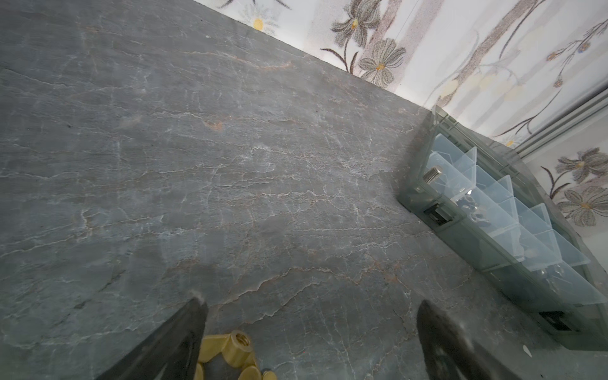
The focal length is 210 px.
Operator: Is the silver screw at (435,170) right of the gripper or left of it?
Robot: To center on the silver screw at (435,170), the arm must translate right.
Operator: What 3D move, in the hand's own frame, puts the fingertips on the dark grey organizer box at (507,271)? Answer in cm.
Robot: In the end effector's own frame, reaching the dark grey organizer box at (507,271) takes a move of 24.4cm right, 11.6cm down and 12.7cm forward.
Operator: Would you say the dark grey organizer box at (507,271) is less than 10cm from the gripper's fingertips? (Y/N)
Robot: N
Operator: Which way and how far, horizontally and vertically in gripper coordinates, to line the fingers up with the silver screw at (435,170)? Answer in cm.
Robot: To center the silver screw at (435,170) on the tool axis, the gripper moves 17.1cm right and 2.4cm down.
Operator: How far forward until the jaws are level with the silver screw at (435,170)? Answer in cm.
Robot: Along the gripper's pointing direction, the silver screw at (435,170) lies ahead of the fingertips by 20.5cm.
